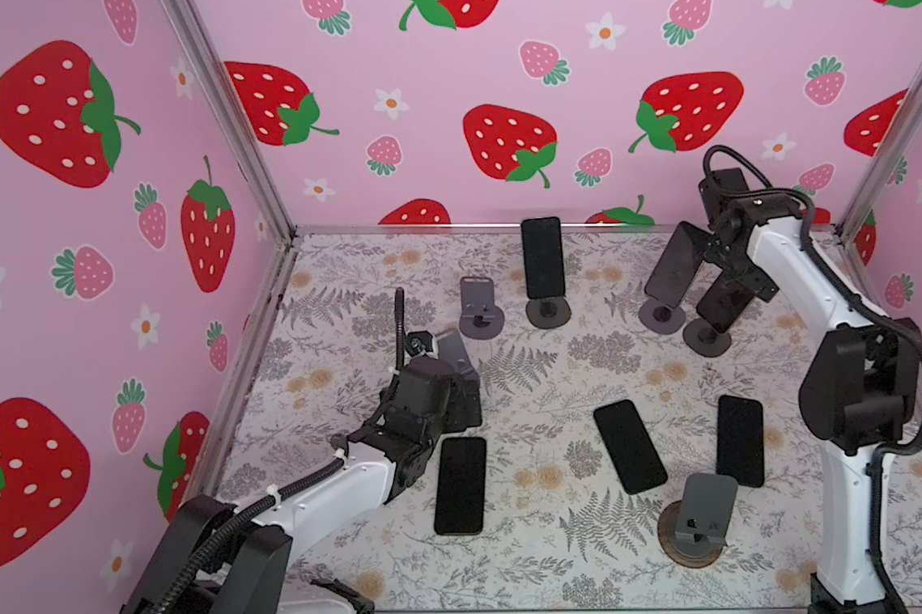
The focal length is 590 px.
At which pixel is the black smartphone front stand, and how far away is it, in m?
(637, 464), 0.907 m
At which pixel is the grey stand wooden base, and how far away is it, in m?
(693, 531), 0.794 m
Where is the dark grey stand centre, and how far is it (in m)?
(546, 313), 1.100 m
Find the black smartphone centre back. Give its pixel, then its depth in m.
(542, 243), 1.016 m
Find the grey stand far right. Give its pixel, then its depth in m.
(699, 335), 1.070 m
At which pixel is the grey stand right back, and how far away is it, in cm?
(655, 315), 110.0 cm
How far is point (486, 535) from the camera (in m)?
0.849
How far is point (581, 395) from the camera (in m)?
0.991
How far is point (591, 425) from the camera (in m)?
0.959
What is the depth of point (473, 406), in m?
0.842
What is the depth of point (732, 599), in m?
0.797
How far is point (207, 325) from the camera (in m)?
0.999
